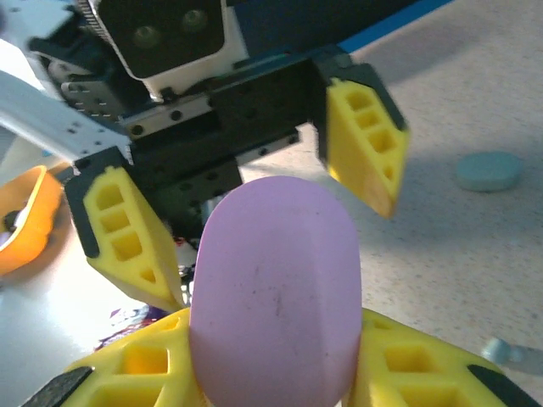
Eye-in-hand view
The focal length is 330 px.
- real distance the case at (276, 297) to point (25, 323) (centimeters): 66.6
- proximity winner point (226, 103) vs the case at (276, 297): case at (276, 297)
- point (207, 292) depth (centimeters): 7.7
- point (306, 145) z distance from camera (centimeters): 52.8
